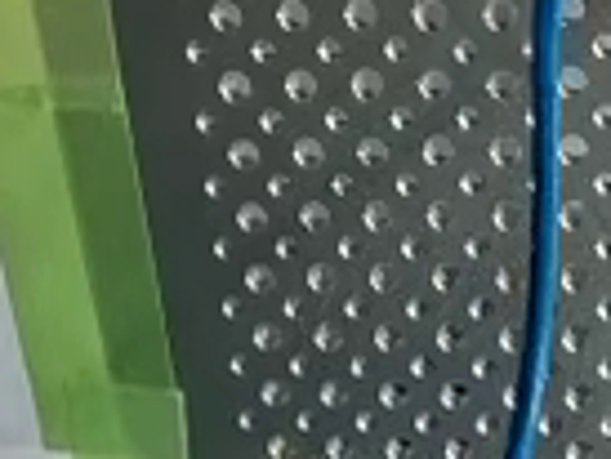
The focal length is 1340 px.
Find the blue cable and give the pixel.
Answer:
(546, 247)

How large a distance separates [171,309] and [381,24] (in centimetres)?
11.6

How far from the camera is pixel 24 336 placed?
0.46m

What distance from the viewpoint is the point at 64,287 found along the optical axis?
0.45 meters

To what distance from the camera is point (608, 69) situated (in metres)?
0.38

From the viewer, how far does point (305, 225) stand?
16.57 inches

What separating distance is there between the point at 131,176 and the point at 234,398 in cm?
7.9

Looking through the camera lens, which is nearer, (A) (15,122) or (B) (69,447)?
(A) (15,122)

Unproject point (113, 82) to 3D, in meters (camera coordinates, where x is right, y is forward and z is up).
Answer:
(-0.056, 0.422, 0.043)

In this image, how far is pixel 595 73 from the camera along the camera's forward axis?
1.249ft

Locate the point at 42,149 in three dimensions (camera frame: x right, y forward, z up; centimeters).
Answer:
(-7.9, 43.6, 2.4)

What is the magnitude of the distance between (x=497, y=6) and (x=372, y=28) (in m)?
0.04

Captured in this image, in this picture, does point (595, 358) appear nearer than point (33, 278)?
Yes

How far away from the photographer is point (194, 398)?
45.0cm

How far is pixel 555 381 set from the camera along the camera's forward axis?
16.30 inches

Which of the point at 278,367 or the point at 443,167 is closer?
the point at 443,167

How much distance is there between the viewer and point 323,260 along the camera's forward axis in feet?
1.39

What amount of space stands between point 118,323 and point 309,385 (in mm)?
65
